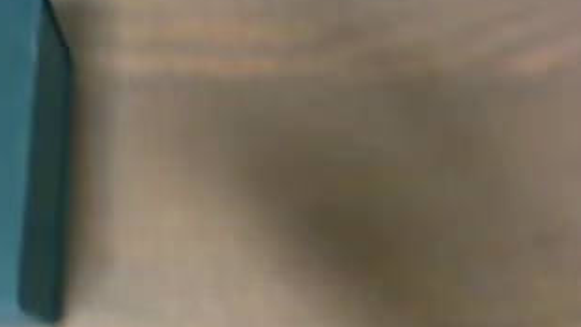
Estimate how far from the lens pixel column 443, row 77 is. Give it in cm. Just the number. 41.9
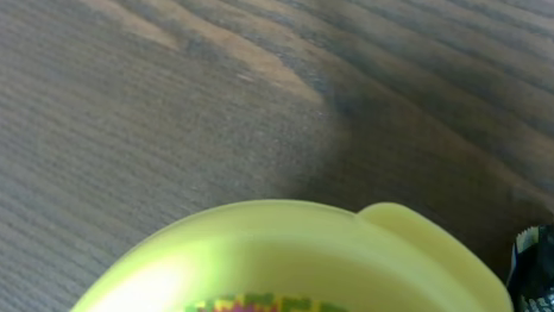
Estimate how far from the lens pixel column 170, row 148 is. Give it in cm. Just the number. 13.9
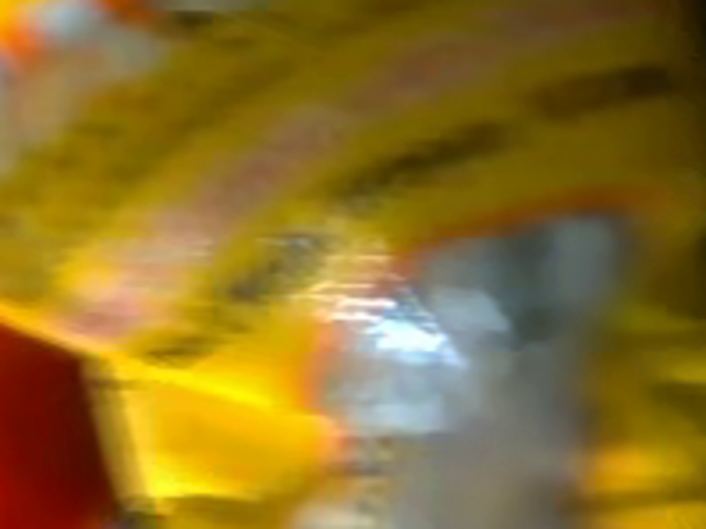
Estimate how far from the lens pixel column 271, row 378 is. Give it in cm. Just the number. 12.2
